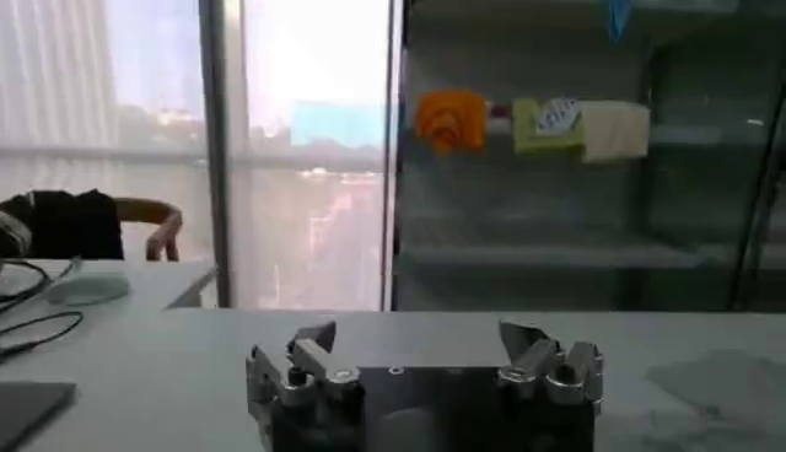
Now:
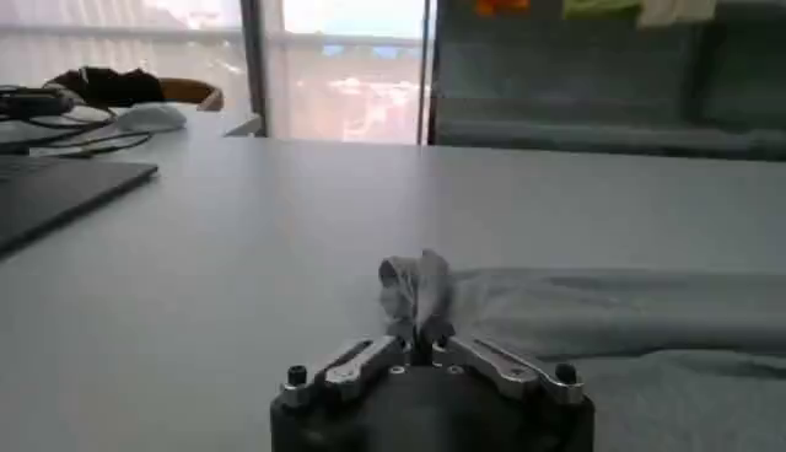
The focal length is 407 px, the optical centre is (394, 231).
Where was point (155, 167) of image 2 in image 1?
[72, 387]
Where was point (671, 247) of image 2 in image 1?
out of view
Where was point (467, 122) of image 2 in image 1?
[431, 249]
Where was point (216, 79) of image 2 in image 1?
[177, 197]
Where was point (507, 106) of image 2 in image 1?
[469, 226]
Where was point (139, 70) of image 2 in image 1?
[95, 191]
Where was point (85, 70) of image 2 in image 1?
[33, 194]
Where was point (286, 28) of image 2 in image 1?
[251, 147]
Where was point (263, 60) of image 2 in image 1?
[227, 180]
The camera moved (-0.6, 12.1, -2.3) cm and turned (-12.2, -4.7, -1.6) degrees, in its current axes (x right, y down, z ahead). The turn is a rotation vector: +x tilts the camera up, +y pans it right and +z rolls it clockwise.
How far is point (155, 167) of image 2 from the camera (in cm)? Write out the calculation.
Same point in image 1: (72, 387)
Lens distortion: small
Without the rotation = (72, 387) rotated by (12.2, 4.7, 1.6) degrees = (135, 280)
Disparity in y = 280 - 167 = 113 px
Pixels from centre = 280 - 231 = 49 px
Depth = (focal length * move down - pixels from centre * move ahead) / disparity = (407 * 12.1 - 49 * (-2.3)) / 113 = (4924.7 - (-112.7)) / 113 = 5037.4 / 113 = 44.6 cm
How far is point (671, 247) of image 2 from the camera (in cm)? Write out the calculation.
Same point in image 1: out of view, so can't triangulate
Depth: about 34.0 cm
